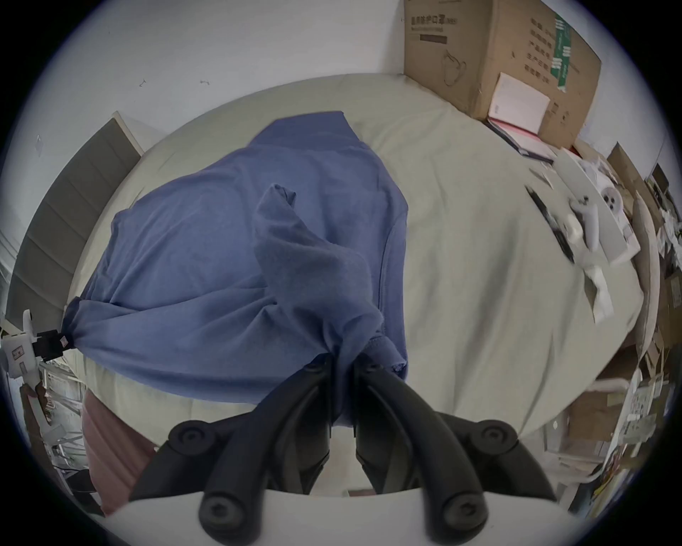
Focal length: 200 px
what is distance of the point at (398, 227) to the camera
18.0 centimetres.
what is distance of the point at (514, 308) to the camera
14.7 centimetres.
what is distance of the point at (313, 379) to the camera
7.8 centimetres.
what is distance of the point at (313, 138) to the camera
24.7 centimetres.
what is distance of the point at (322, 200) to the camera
19.7 centimetres.
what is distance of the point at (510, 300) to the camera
15.1 centimetres.
